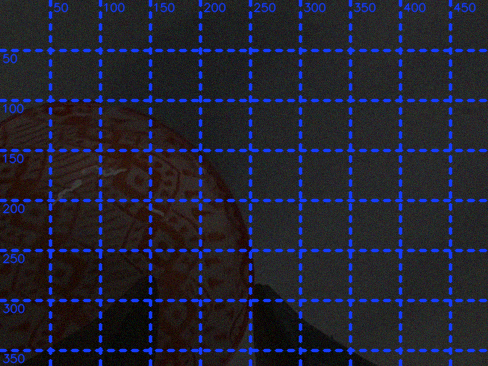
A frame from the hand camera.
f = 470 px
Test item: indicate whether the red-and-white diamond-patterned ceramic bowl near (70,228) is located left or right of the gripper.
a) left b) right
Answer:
a
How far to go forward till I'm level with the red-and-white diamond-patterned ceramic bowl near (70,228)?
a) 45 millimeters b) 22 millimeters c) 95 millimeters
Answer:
b
